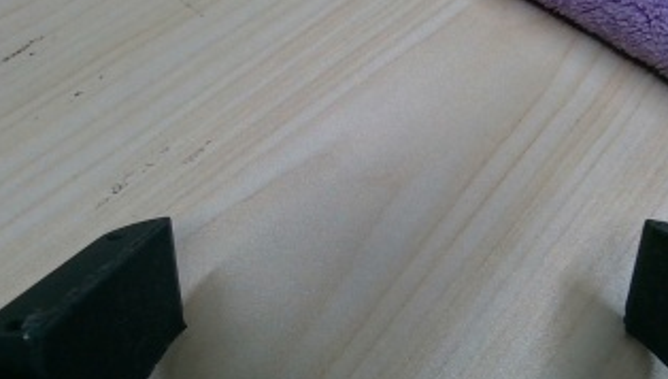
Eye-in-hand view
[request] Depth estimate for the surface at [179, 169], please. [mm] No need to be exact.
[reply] roughly 117 mm
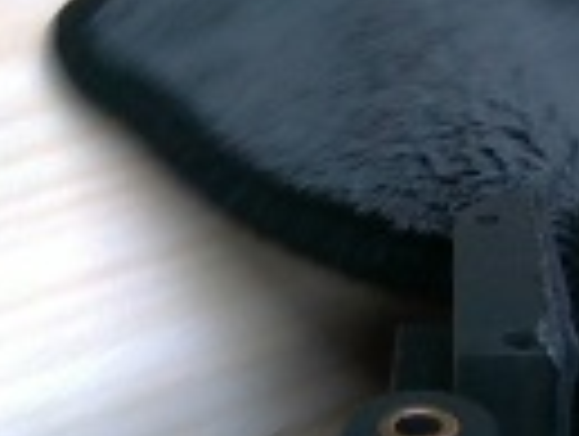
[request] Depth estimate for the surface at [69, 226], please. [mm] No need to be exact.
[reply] roughly 180 mm
